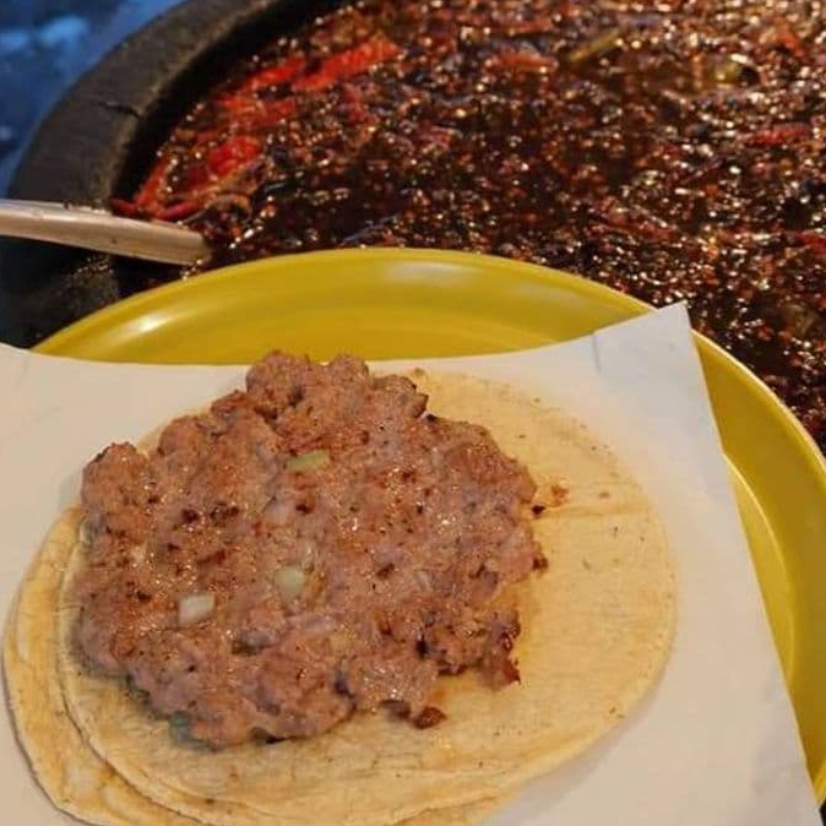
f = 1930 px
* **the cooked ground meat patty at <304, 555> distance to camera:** 0.43 m
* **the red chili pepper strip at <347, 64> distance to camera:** 0.65 m
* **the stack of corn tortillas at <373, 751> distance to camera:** 0.41 m
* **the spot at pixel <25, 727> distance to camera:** 0.42 m
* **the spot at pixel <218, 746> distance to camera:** 0.41 m
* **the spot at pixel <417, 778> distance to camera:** 0.40 m
